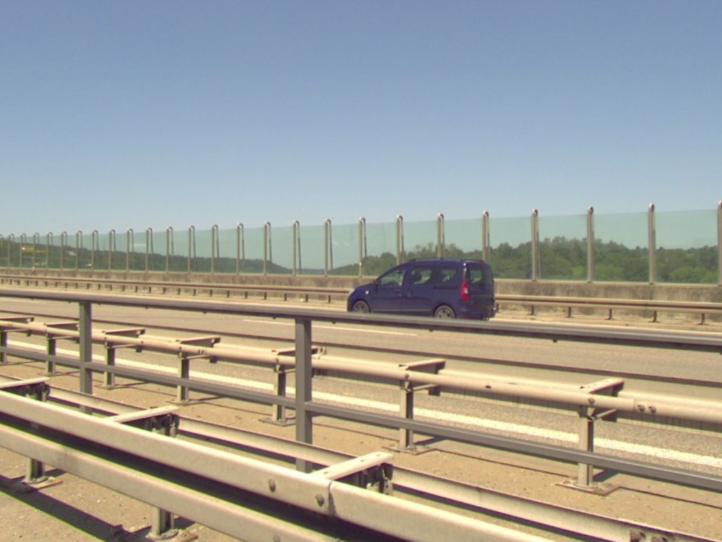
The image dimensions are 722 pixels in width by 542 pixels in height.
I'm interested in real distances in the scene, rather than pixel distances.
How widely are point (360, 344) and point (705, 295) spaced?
41.4 feet

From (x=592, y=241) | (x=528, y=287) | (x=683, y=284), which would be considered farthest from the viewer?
(x=592, y=241)

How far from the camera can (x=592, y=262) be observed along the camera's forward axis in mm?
24177

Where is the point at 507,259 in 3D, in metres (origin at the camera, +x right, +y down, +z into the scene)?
(3.59, -0.30, 17.69)

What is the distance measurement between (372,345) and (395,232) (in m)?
15.7

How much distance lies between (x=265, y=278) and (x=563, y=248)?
14.9 meters

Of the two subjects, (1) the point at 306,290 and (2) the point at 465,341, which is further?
(1) the point at 306,290

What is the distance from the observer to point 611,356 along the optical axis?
12.9 metres

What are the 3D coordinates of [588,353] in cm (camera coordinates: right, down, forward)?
(422, 149, 1351)

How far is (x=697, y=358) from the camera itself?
505 inches

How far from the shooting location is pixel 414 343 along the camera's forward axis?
1497 centimetres

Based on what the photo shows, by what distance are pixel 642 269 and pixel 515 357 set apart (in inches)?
490

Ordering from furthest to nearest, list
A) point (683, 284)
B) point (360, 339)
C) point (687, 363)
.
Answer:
point (683, 284) > point (360, 339) > point (687, 363)

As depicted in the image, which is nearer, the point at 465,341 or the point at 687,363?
the point at 687,363

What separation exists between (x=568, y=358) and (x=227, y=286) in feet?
83.9

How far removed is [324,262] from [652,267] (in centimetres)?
1390

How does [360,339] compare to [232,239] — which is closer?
[360,339]

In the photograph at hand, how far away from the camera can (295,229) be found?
33.0 meters

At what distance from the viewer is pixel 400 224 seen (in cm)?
2942

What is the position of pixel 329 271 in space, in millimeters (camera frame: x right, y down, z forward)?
(-1451, -1, 31850)

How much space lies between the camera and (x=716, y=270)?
71.2 feet

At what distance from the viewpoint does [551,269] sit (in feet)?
55.2

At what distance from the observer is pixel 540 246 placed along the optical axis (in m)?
25.5
